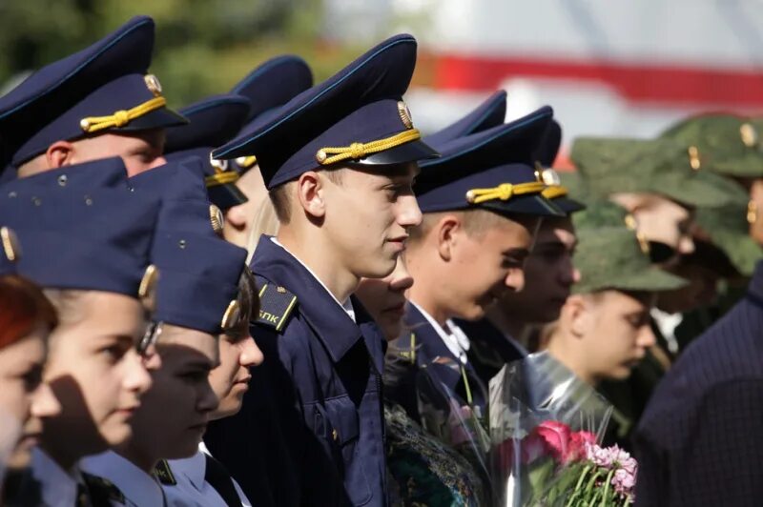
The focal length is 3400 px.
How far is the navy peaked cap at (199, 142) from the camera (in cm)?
1168.0
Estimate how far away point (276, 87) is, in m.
12.812
